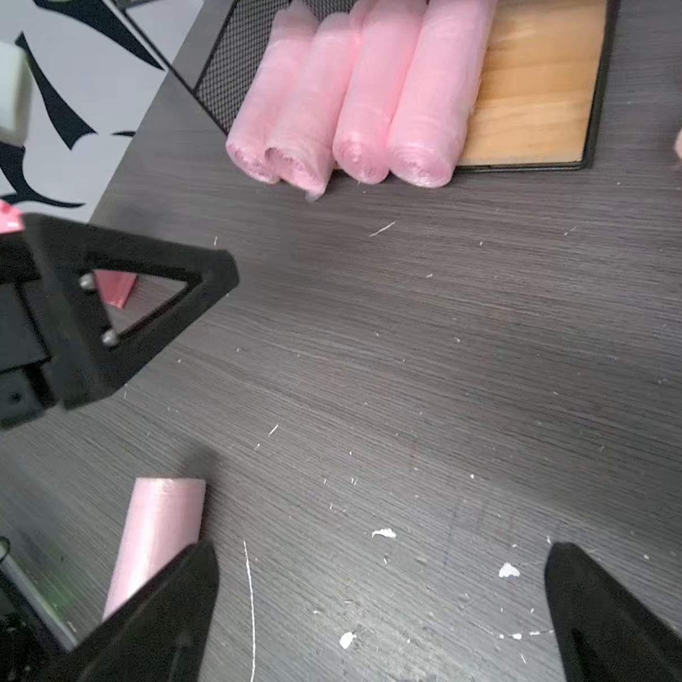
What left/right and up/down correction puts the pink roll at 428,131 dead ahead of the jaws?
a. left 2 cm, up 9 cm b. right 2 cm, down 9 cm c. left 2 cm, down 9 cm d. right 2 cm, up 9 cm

d.

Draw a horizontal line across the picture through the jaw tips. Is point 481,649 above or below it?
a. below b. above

a.

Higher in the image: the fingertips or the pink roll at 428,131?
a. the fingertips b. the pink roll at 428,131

b.

